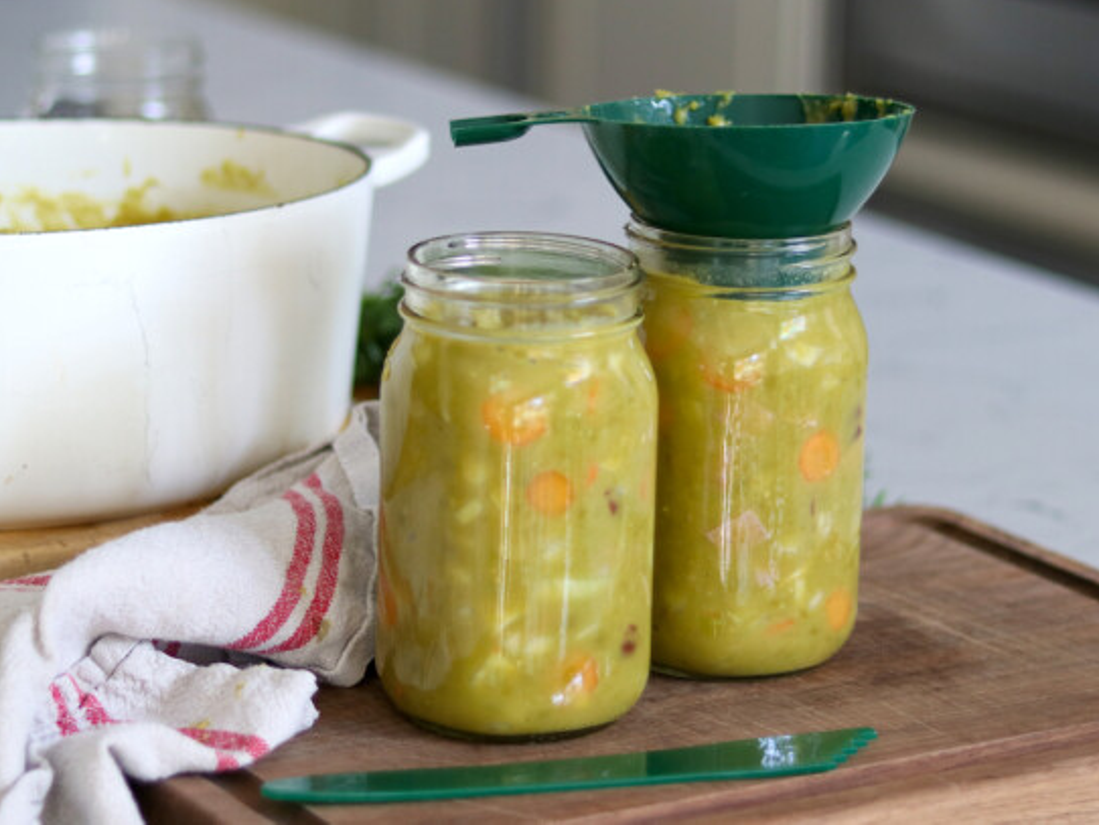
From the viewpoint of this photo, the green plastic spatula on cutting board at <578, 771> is 90 centimetres away.
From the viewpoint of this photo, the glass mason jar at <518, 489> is 91 centimetres away.
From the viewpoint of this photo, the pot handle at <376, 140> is 129 centimetres away.
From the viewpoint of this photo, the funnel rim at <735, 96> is 101 centimetres away.
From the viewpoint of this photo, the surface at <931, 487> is 132 centimetres away.
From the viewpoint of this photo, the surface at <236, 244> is 104 centimetres away.
